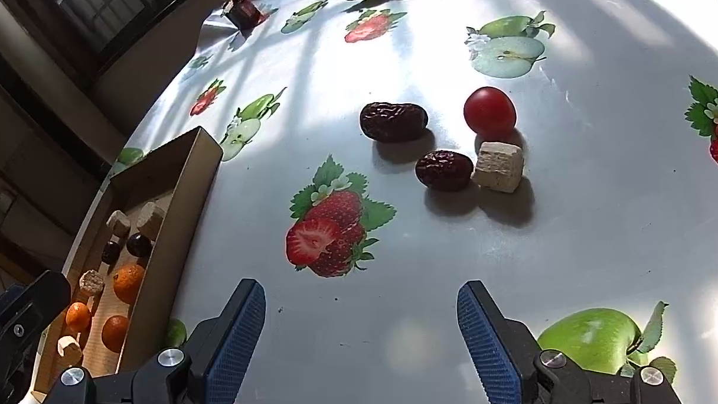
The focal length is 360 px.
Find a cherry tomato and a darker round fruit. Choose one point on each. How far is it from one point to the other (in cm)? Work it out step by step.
Cherry tomato: at (488, 108), depth: about 19.1 cm
Darker round fruit: at (441, 169), depth: about 18.8 cm
Difference across the image: about 4.5 cm
Depth difference = 19.1 - 18.8 = 0.3 cm
Distance = sqrt(difference across the image^2 + depth difference^2) = sqrt(4.5^2 + 0.3^2) = 4.5 cm
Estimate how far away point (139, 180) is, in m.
0.39
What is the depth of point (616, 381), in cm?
6.5
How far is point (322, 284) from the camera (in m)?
0.20
